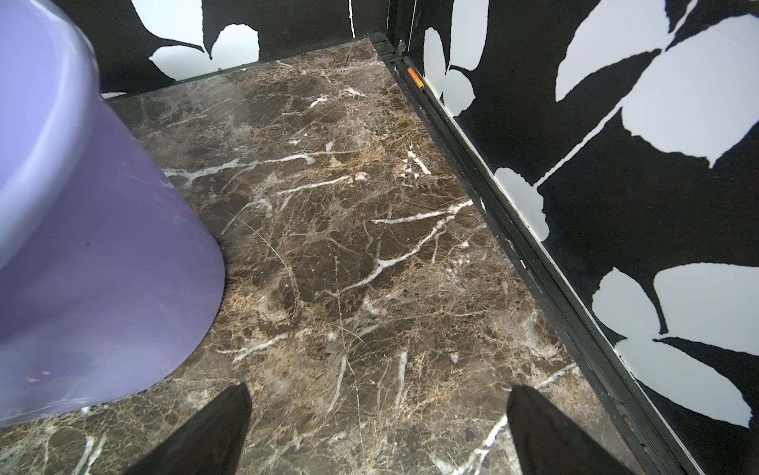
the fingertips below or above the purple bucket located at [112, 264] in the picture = Below
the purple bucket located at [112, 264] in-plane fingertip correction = Left by 133 mm, up by 20 mm
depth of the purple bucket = 132 mm
